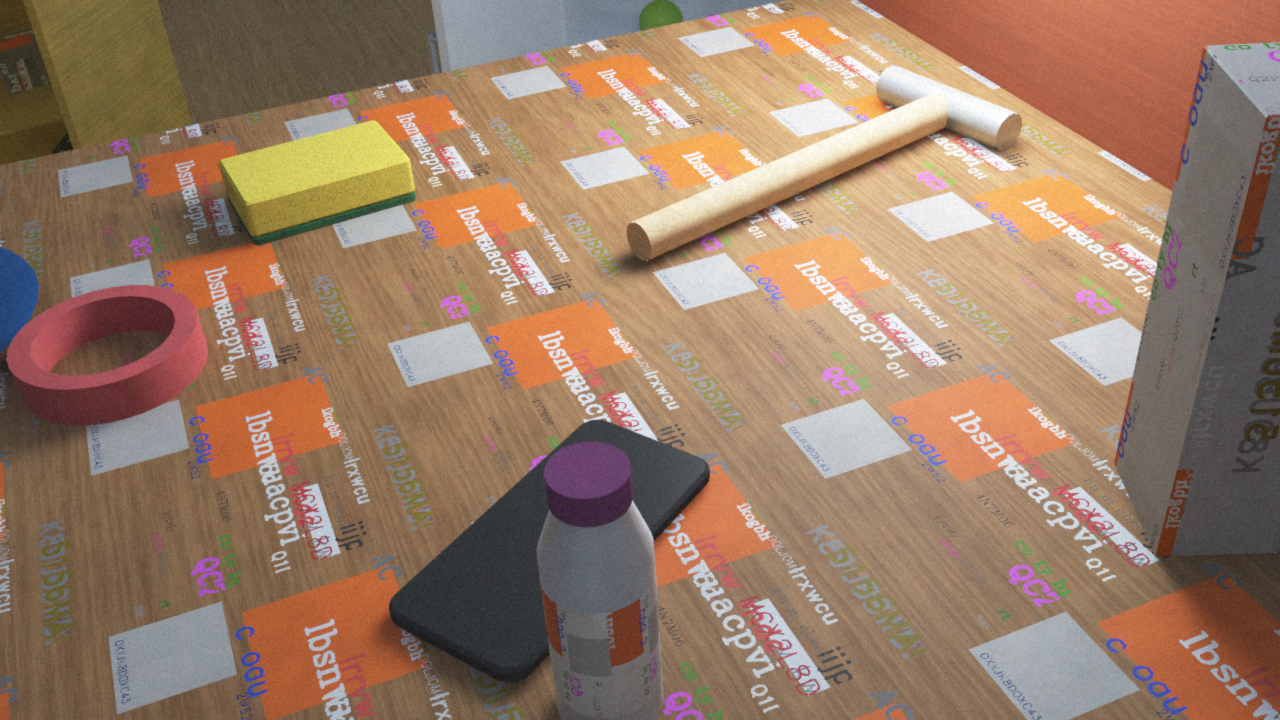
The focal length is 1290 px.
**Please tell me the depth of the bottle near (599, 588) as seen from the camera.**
around 44.7 cm

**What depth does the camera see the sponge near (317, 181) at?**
around 82.0 cm

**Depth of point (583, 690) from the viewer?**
around 48.0 cm

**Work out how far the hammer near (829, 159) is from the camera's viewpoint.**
around 83.4 cm

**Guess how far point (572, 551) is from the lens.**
around 44.4 cm

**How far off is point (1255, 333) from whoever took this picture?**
around 49.0 cm

